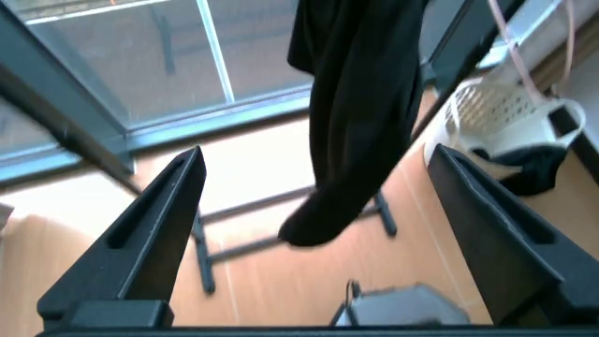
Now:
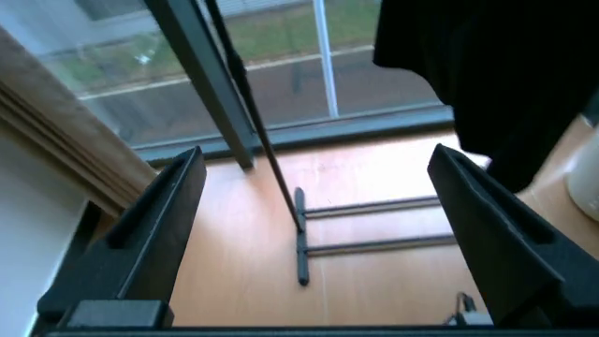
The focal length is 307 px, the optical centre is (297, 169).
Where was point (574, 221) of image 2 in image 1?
[432, 189]
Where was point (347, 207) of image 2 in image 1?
[244, 207]
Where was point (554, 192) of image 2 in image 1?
[415, 162]
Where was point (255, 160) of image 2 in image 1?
[134, 164]
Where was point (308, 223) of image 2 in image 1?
[206, 228]
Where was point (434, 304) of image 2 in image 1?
[332, 283]
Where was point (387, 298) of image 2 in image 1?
[291, 288]
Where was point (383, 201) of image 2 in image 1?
[278, 195]
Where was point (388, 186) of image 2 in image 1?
[282, 179]
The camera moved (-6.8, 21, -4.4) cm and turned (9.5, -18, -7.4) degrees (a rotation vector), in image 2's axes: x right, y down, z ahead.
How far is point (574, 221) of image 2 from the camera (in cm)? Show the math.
In image 1: (432, 189)
Lens distortion: small
Without the rotation = (432, 189) rotated by (-9.5, 18, 7.4) degrees = (570, 282)
Shift in y = 282 - 221 = 61 px
Pixels from centre = 282 - 169 = 113 px
Depth = (focal length * move down - pixels from centre * move ahead) / shift = (307 * 21 - 113 * (-4.4)) / 61 = (6447 - (-497.2)) / 61 = 6944.2 / 61 = 113.8 cm
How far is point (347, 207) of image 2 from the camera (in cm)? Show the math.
In image 1: (244, 207)
Lens distortion: small
Without the rotation = (244, 207) rotated by (-9.5, 18, 7.4) degrees = (333, 259)
Shift in y = 259 - 207 = 52 px
Pixels from centre = 259 - 169 = 90 px
Depth = (focal length * move down - pixels from centre * move ahead) / shift = (307 * 21 - 90 * (-4.4)) / 52 = (6447 - (-396)) / 52 = 6843 / 52 = 131.6 cm
